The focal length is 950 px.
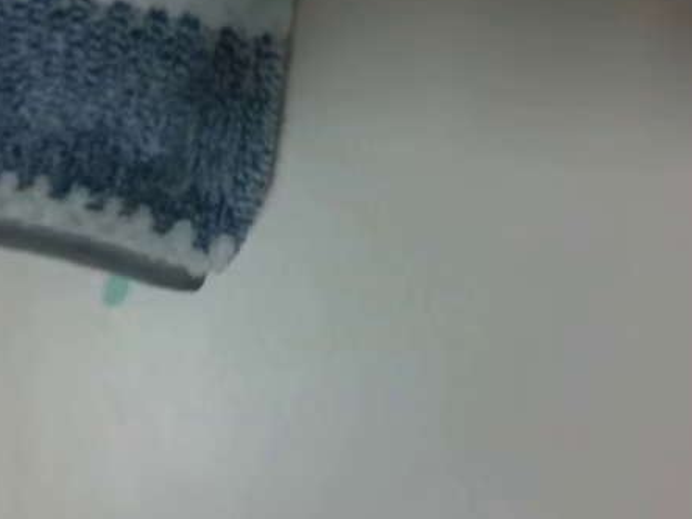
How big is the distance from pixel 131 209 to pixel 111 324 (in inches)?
1.39

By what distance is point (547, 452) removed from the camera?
0.24m

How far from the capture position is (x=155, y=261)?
0.21m

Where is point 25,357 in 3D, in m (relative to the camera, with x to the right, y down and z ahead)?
(-0.080, 0.025, 0.233)

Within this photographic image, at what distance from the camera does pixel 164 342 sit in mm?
233

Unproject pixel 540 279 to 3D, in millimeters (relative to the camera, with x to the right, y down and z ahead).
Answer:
(46, 5, 230)

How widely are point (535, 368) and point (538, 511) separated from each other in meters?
0.04

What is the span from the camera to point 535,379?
0.24m

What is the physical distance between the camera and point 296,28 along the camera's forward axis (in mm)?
215

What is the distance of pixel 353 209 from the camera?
22.5cm

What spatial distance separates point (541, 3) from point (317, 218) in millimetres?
68

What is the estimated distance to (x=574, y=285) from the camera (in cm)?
23.0

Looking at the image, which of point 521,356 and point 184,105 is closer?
point 184,105

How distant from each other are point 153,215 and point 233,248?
0.02 m

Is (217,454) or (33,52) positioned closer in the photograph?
(33,52)

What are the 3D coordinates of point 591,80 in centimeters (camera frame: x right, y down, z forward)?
(5.4, -4.0, 21.8)

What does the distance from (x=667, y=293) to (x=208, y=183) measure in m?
0.11

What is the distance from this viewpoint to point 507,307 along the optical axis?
0.760 feet

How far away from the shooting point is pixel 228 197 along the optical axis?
21.3 centimetres
